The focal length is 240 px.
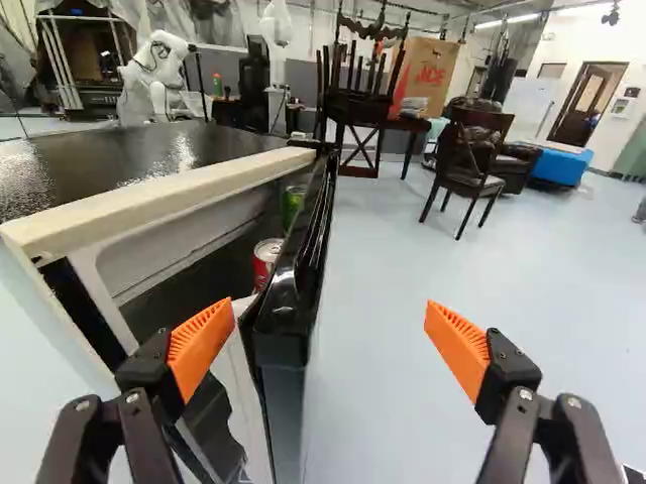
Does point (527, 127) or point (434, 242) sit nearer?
point (434, 242)

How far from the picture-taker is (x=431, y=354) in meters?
1.04

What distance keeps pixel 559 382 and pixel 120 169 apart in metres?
1.54

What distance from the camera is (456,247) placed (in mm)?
1834

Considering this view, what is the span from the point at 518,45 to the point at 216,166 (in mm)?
9519

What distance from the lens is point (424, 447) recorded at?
0.76 meters

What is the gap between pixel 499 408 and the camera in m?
0.10

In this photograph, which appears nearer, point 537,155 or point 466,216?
point 466,216

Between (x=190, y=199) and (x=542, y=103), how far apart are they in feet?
26.83

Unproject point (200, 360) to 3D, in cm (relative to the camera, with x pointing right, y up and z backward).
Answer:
(-7.3, -5.9, -13.1)

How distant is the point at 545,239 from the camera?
2.11 meters

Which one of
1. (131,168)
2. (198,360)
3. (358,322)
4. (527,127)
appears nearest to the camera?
(198,360)

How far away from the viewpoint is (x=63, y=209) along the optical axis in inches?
7.83

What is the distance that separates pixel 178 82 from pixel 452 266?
8.938 ft

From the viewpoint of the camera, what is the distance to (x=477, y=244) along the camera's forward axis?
1.91m

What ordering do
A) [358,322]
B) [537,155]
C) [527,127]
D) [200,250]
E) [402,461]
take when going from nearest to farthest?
[200,250] → [402,461] → [358,322] → [537,155] → [527,127]

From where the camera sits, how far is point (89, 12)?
3.14 m

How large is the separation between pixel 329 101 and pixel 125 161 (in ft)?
7.03

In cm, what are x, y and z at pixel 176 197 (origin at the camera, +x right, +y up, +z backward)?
(-16.6, 5.9, -25.1)

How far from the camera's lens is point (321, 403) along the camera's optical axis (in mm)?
829

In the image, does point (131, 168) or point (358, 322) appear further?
point (358, 322)

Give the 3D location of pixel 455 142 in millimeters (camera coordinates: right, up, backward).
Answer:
(924, 838, -1816)

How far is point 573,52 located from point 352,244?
7.63 meters
